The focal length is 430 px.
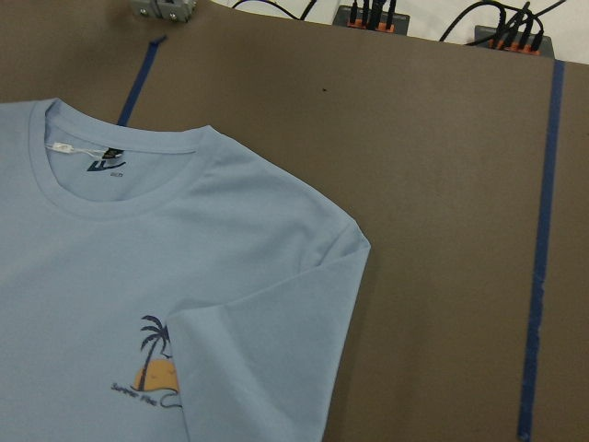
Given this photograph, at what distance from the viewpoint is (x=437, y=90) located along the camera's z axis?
16.17 inches

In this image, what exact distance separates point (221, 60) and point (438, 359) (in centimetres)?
34.6

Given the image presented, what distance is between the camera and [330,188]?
38.5 centimetres

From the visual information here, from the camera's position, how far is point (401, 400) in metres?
0.327

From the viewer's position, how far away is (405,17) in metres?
0.512

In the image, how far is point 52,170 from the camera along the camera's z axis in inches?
15.88

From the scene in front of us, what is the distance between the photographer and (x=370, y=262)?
0.363 m

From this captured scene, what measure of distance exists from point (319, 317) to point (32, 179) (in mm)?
298

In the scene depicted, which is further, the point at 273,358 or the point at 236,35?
the point at 236,35

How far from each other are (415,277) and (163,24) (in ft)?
1.199

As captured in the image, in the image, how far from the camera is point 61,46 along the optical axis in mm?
451

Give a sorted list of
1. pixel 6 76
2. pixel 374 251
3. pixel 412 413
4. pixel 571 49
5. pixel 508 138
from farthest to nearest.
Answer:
pixel 571 49 → pixel 6 76 → pixel 508 138 → pixel 374 251 → pixel 412 413

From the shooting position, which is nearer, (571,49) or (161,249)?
(161,249)

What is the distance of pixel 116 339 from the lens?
0.351m

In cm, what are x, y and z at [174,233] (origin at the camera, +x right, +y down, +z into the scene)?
(-10.8, 1.2, 37.8)

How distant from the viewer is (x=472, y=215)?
37.0 cm

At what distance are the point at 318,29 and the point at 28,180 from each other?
32.3 cm

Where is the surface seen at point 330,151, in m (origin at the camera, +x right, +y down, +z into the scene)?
(0.033, -0.064, 0.397)

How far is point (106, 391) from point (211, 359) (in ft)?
0.286

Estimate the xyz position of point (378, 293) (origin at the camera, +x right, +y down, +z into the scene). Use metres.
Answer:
(0.069, 0.061, 0.354)

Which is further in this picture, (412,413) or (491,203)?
(491,203)

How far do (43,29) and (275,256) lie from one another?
1.189ft

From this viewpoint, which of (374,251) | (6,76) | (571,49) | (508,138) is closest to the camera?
(374,251)
